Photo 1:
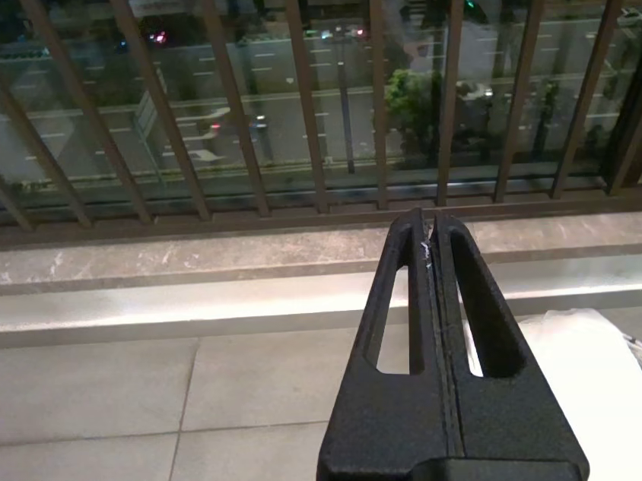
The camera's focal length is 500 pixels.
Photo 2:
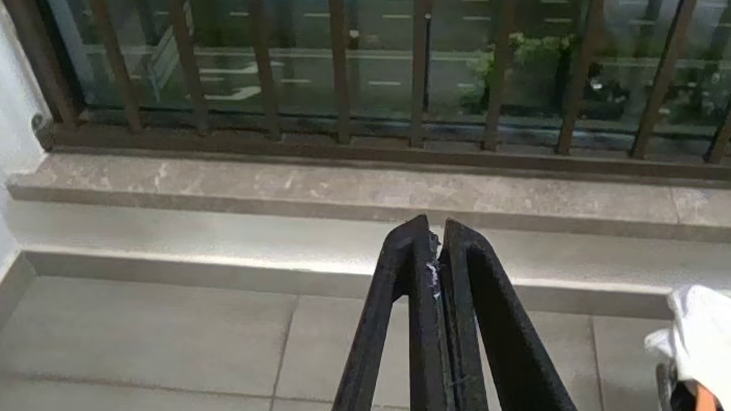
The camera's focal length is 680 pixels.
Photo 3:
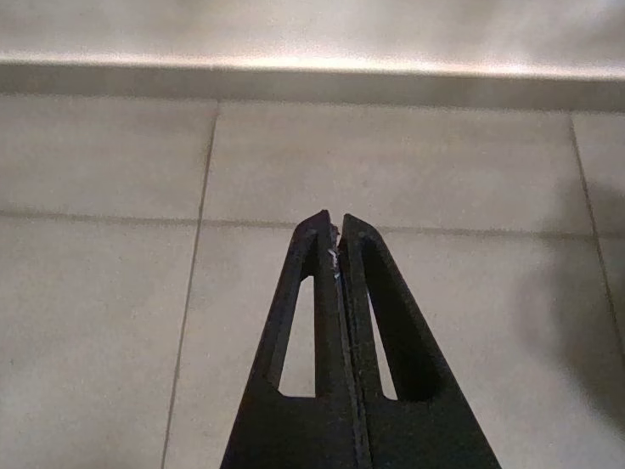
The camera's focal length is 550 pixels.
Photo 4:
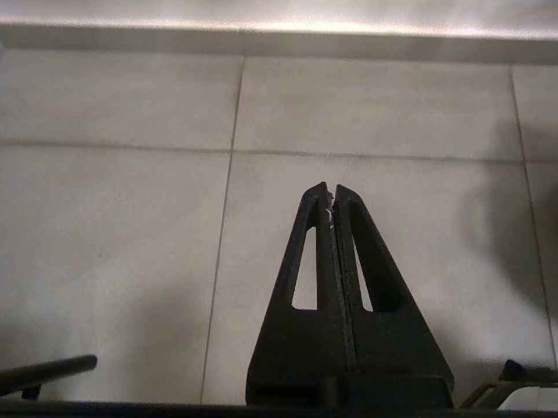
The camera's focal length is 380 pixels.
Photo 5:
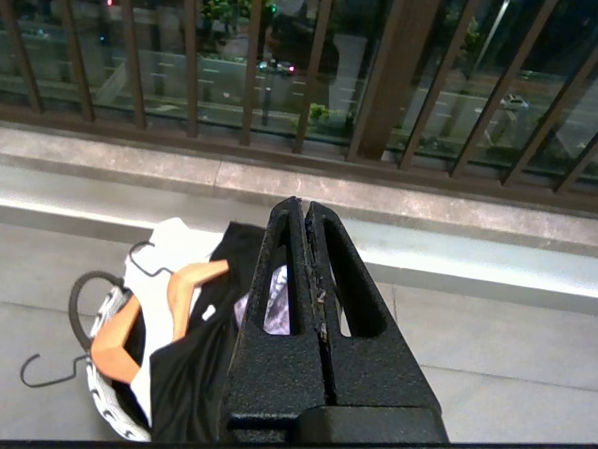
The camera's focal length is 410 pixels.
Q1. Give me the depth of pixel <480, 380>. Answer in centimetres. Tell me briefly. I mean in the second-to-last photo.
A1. 61.7 cm from the camera.

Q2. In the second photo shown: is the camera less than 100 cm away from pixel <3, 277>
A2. No.

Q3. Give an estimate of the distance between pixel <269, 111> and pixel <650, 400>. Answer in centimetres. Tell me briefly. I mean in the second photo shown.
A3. It comes to 83.7 cm.

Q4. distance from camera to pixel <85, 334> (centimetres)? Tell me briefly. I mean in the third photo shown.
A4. The depth is 74.8 cm.

